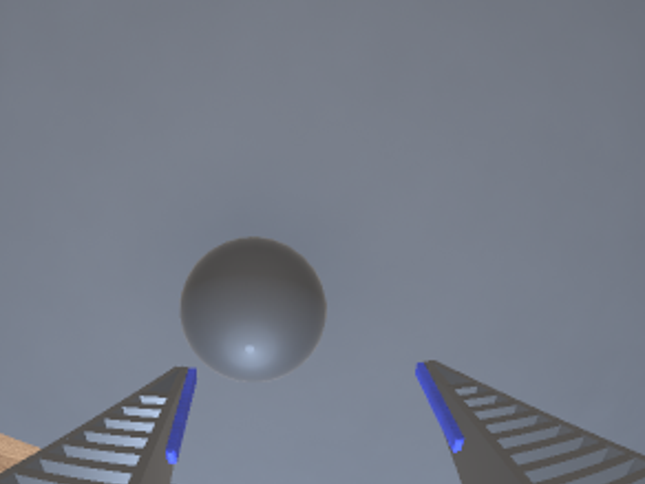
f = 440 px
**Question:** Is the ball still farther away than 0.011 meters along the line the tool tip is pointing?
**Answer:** yes

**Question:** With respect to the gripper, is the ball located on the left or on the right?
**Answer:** That's left.

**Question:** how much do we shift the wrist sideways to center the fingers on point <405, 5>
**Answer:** Looks like 0.05 meters right.

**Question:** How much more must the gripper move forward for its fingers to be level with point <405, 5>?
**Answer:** That'd be 0.08 meters.

